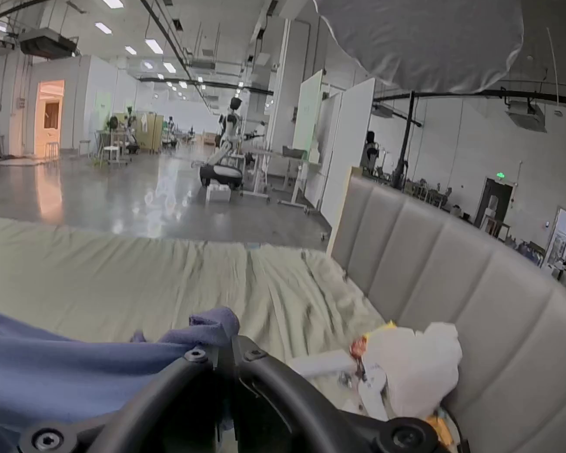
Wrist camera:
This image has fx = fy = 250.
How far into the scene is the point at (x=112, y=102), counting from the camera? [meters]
5.37 m.

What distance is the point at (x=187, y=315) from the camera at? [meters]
0.53 m.

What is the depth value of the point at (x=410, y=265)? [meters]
0.61 m.

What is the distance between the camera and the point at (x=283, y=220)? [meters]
3.09 m.

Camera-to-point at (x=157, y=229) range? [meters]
2.13 m.

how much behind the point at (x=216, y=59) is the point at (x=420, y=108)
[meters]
1.49 m.

